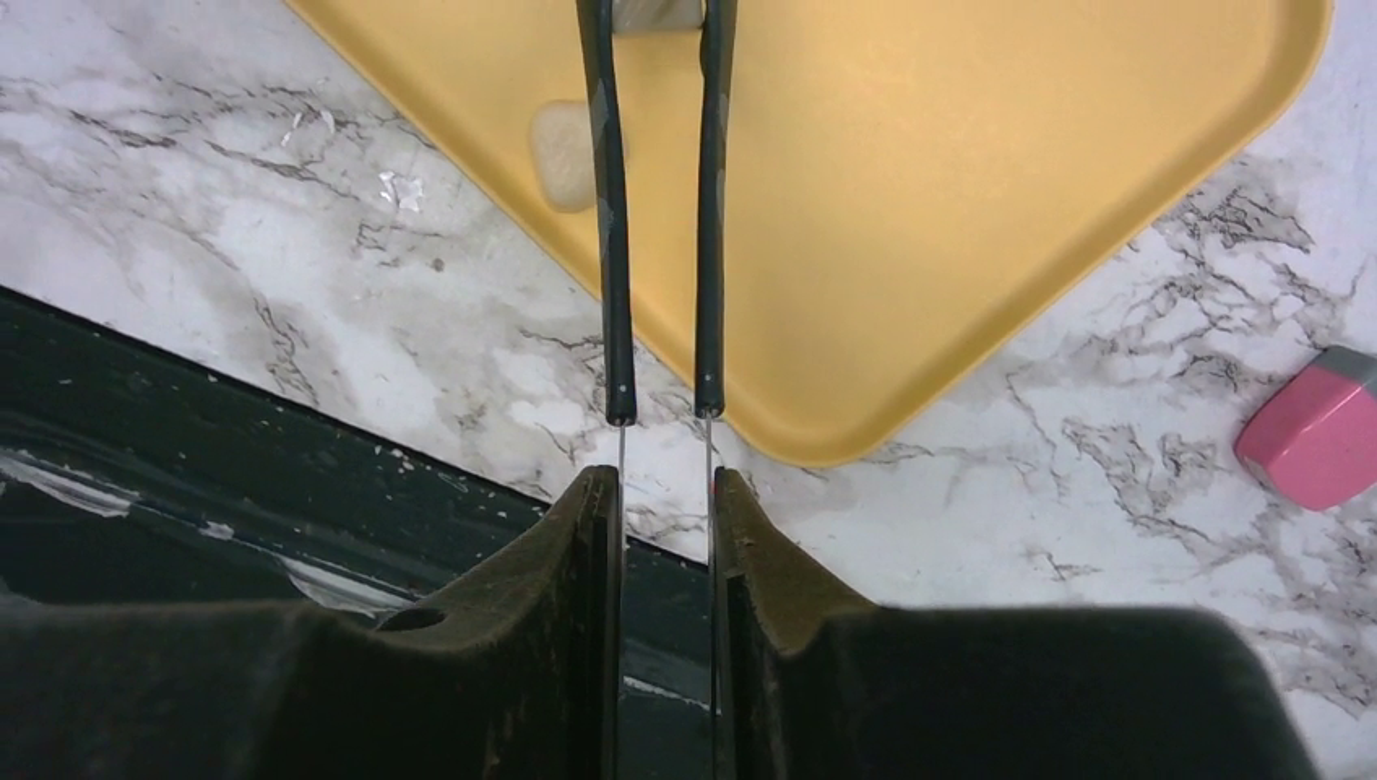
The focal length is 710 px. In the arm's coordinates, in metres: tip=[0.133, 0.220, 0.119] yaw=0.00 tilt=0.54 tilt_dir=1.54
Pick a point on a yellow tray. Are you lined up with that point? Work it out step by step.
Yellow tray: pixel (968, 138)
Where the gripper would land: (672, 352)
Offset right in the picture ≈ 0.096 m
Offset up in the picture ≈ 0.070 m
Picture right, in the arm's axes = (cos(yaw), sin(yaw)) = (cos(0.00), sin(0.00)) = (1.000, 0.000)
Picture up, in the arm's axes = (-sin(yaw), cos(yaw)) = (0.000, 1.000)
Move = offset right × picture right + offset up × picture up = 0.096 × (1.000, 0.000) + 0.070 × (0.000, 1.000) = (0.096, 0.070) m
New position = tip + move = (0.133, 0.220) + (0.096, 0.070) = (0.229, 0.290) m
Distance to move = √(0.096² + 0.070²) = 0.119 m
Lined up (within 0.02 m)? 0.119 ≥ 0.02, so no
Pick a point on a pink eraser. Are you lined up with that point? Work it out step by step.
Pink eraser: pixel (1307, 439)
Where the gripper would land: (672, 352)
Offset right in the picture ≈ 0.227 m
Offset up in the picture ≈ -0.032 m
Picture right, in the arm's axes = (cos(yaw), sin(yaw)) = (cos(0.00), sin(0.00)) = (1.000, 0.000)
Picture up, in the arm's axes = (-sin(yaw), cos(yaw)) = (0.000, 1.000)
Move = offset right × picture right + offset up × picture up = 0.227 × (1.000, 0.000) + (-0.032) × (0.000, 1.000) = (0.227, -0.032) m
New position = tip + move = (0.133, 0.220) + (0.227, -0.032) = (0.360, 0.188) m
Distance to move = √(0.227² + (-0.032)²) = 0.229 m
Lined up (within 0.02 m)? 0.229 ≥ 0.02, so no
